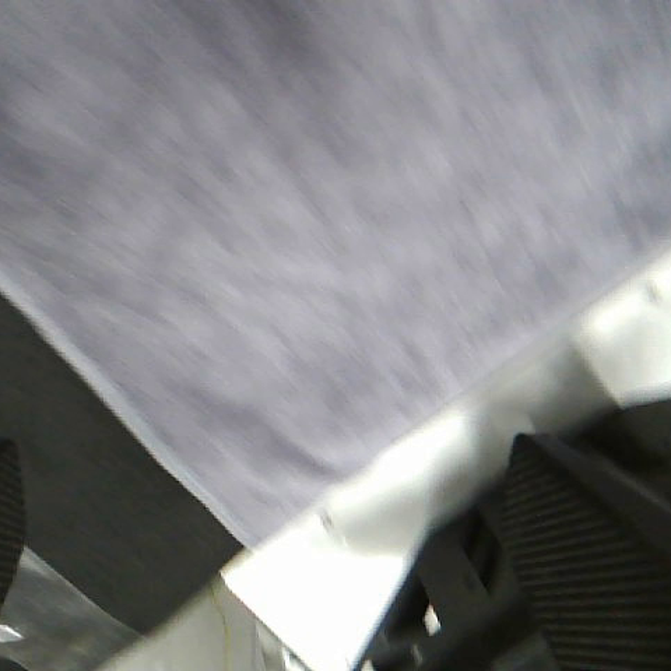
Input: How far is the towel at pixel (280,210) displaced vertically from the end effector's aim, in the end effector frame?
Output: 2.3 centimeters up
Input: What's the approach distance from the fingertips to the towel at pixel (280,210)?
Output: approx. 11.5 centimeters
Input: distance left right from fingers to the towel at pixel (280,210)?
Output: 0.7 centimeters right
